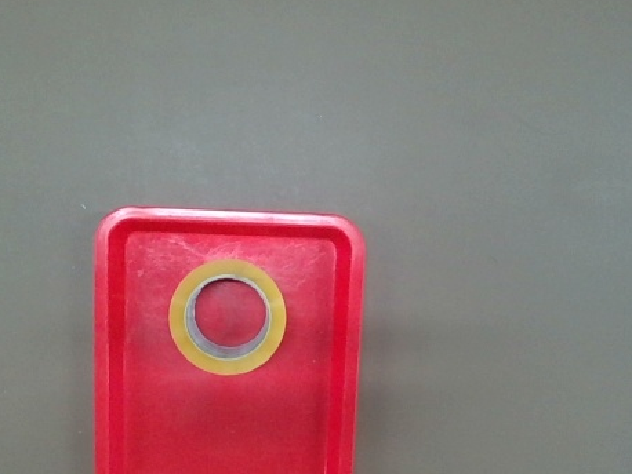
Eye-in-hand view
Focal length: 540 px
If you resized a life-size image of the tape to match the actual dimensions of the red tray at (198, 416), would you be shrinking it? No
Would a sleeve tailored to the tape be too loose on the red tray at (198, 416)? No
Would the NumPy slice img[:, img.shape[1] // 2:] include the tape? No
